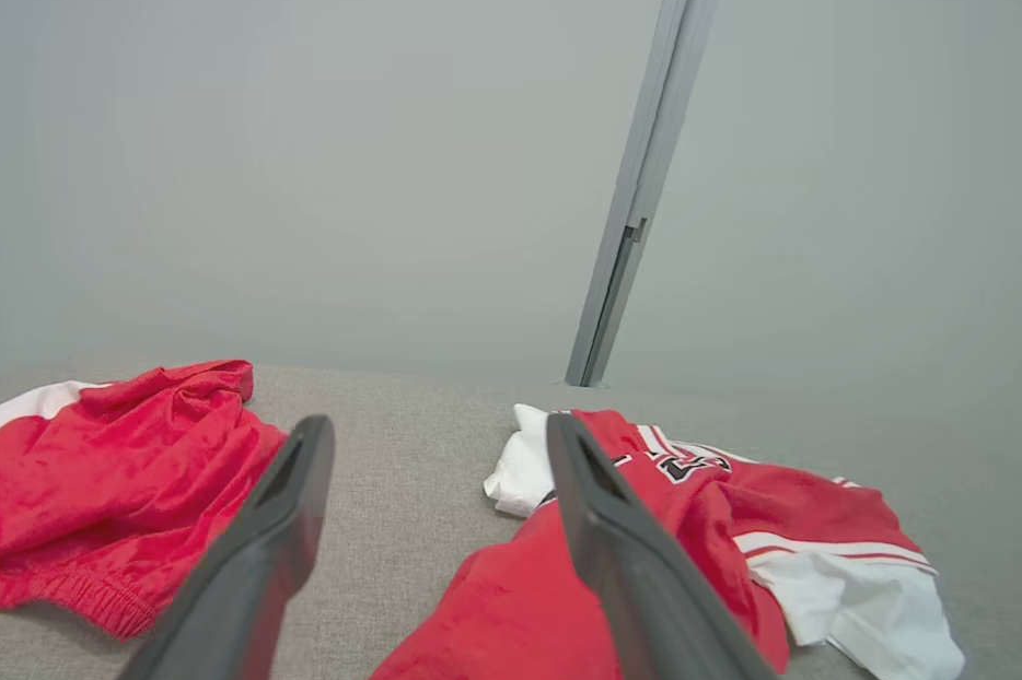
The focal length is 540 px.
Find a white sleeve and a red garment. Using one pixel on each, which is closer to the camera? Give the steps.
White sleeve: pixel (859, 605), depth ≈ 27.9 cm
Red garment: pixel (56, 501), depth ≈ 25.1 cm
Compare the depths: 25.1 < 27.9
Closer: red garment
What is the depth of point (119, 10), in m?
0.598
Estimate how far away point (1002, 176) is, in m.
0.770
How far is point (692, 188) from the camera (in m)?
0.761
